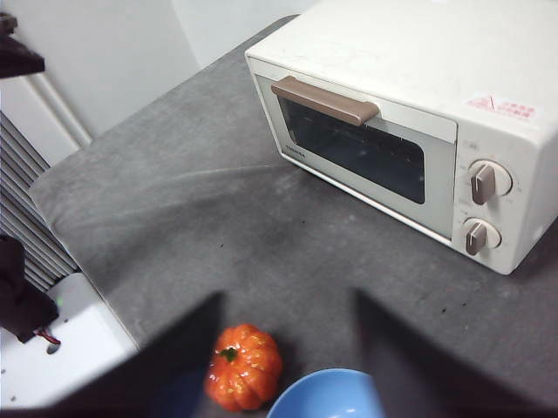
Q: Which side of the fingers is the bowl at (327, 399) on, and how far over?
A: 3.7 centimetres to the right
Q: Am I to the right of the steamer at (410, 123), meaning I should slide left? (yes/no)
A: no
Q: how far forward along the approach axis is the bowl at (327, 399) relative to the finger tips
A: ~17.0 centimetres
Q: Before grasping, in my camera's picture, do I need to go up or down to point straight at the bowl at (327, 399)?
A: down
Q: What's the left/right, up/down, in/out move that gets the jaws onto the pumpkin at (244, 368)?
A: 4.0 centimetres to the left, 20.7 centimetres down, 19.1 centimetres forward
Q: How much distance separates the camera from the steamer at (410, 123)?
A: ~35.6 centimetres
